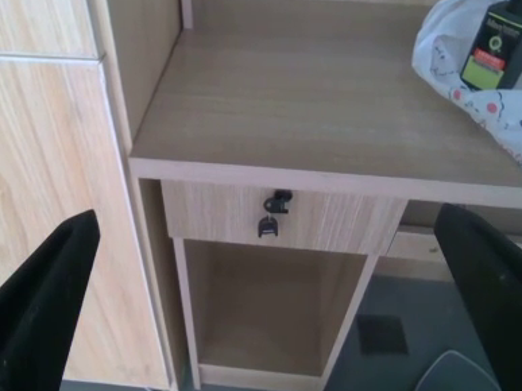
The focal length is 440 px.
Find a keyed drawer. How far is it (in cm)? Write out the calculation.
Location: (345, 224)
Opposite edges: (167, 209), (395, 227)
Size in the image = √((395 - 167)² + (227 - 209)²) = 229 px
Real size ≈ 29.1 cm
Depth = focal length · real size / size in the image = 440 · 29.1 / 229 = 55.9 cm
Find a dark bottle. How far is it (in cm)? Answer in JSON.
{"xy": [513, 26], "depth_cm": 51.4}
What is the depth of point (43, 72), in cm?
42.5
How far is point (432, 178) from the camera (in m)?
0.47
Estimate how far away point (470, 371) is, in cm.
108.0
